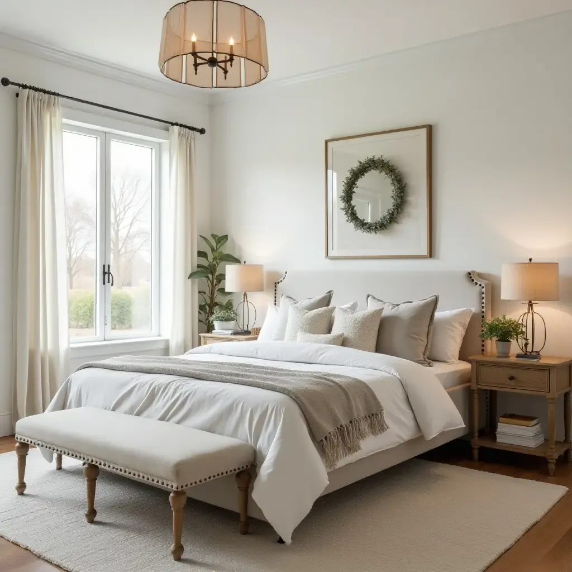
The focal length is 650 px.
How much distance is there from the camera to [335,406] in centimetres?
322

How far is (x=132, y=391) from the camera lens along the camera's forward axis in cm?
362

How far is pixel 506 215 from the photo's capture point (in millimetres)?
4605

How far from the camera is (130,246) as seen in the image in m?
5.94

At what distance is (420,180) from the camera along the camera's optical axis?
16.4 ft

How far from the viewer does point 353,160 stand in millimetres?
5387

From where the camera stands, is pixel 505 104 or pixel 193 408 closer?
pixel 193 408

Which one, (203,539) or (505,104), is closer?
(203,539)

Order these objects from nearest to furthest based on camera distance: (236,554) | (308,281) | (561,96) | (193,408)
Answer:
(236,554)
(193,408)
(561,96)
(308,281)

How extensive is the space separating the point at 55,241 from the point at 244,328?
1.95 meters

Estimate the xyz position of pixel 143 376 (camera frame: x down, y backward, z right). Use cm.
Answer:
(52, -367, -81)

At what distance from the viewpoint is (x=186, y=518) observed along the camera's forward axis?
3.17 meters

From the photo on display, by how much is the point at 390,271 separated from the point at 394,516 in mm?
2337

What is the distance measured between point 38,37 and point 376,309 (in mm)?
3217

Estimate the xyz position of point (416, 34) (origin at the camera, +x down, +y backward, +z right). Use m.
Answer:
(-1.85, -4.75, 0.96)

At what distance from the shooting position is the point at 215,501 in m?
3.14

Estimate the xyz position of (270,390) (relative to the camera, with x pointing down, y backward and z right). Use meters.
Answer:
(0.51, -3.17, -0.08)

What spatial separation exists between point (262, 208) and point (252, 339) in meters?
1.33

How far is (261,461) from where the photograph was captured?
2.95 metres

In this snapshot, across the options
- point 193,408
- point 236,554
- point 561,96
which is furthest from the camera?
point 561,96

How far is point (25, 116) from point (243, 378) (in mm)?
2888

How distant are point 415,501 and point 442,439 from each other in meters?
0.80
